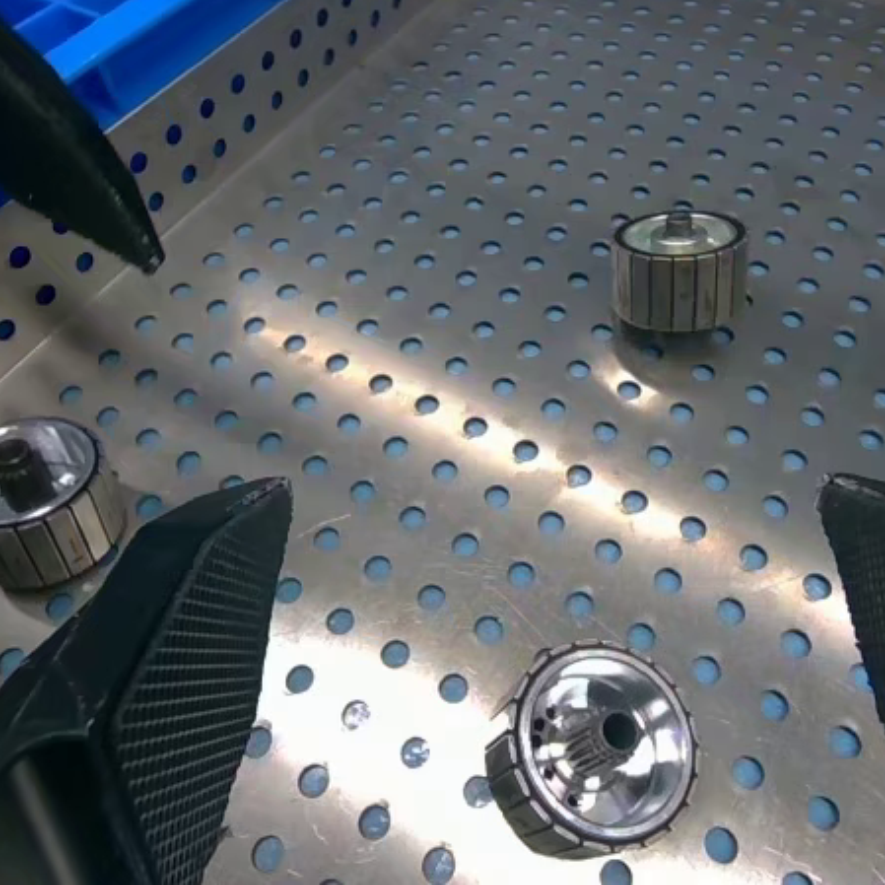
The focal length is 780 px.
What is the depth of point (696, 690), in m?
0.181
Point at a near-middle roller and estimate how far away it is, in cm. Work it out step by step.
Pixel: (596, 748)
Opposite edges: (507, 712), (682, 803)
Apparent span = sqrt((682 - 507)^2 + (803 - 712)^2) = 197 px
Physical span ≈ 3.7 cm
Distance = focal length * physical span / apparent span = 780 * 3.7 / 197 = 14.6 cm
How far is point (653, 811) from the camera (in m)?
0.145
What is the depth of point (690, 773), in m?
0.151
